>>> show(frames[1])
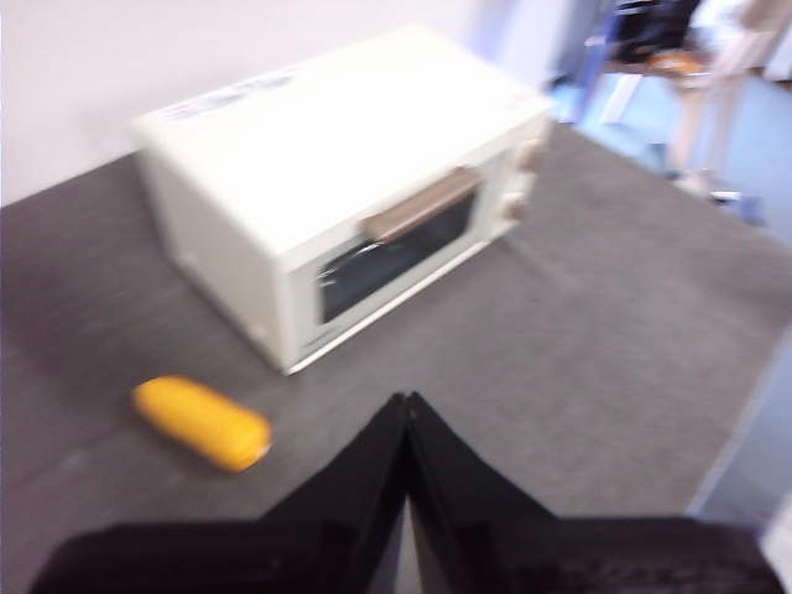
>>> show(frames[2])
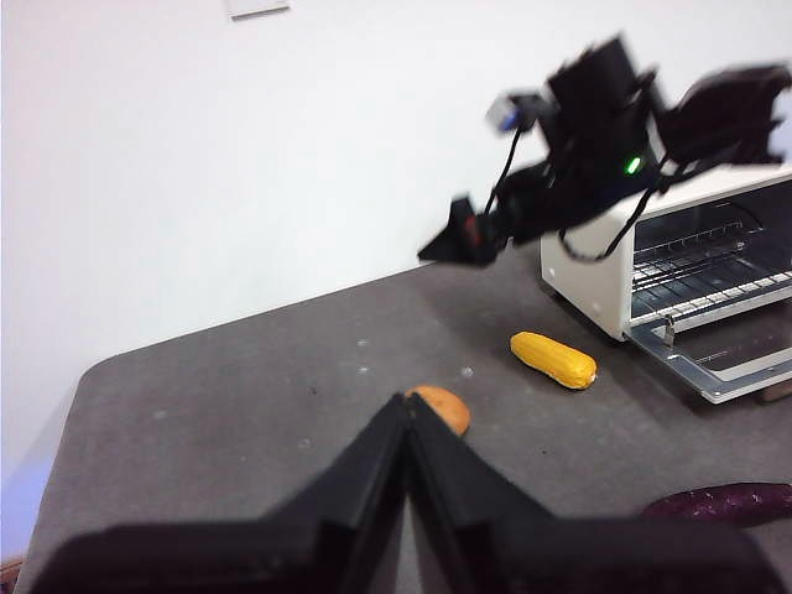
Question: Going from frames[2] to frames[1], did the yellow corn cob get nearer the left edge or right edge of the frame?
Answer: Left edge.

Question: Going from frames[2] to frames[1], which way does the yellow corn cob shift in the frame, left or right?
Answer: Left.

